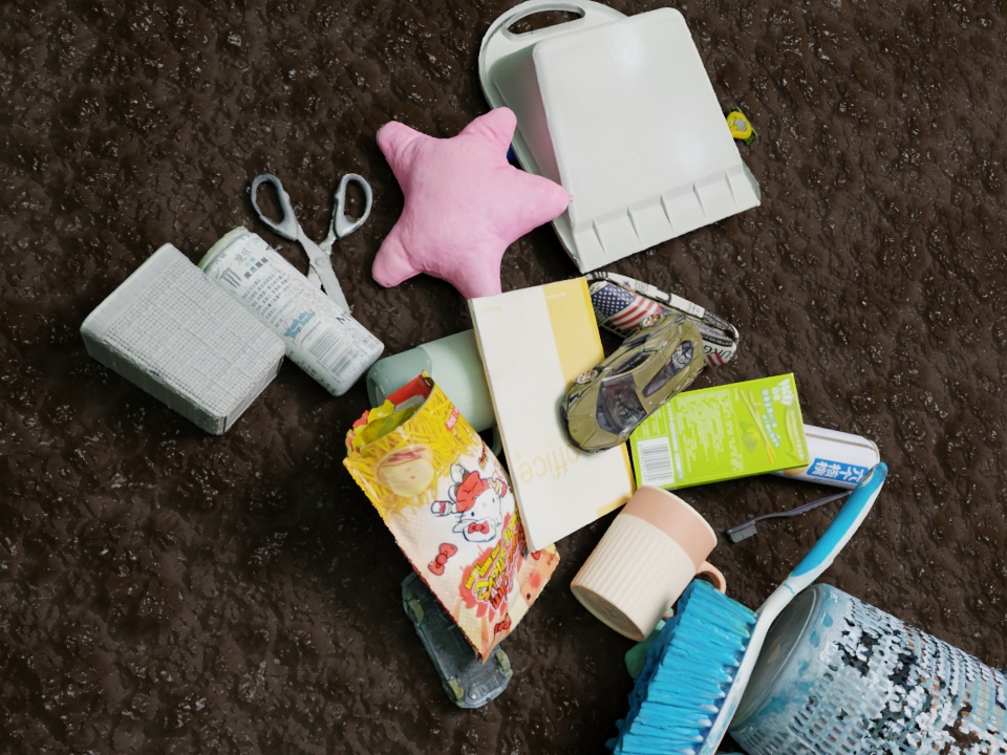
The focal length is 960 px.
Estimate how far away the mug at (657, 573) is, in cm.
81.9
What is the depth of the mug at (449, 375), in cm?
79.8
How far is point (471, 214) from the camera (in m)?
0.807
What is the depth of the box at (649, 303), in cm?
90.0
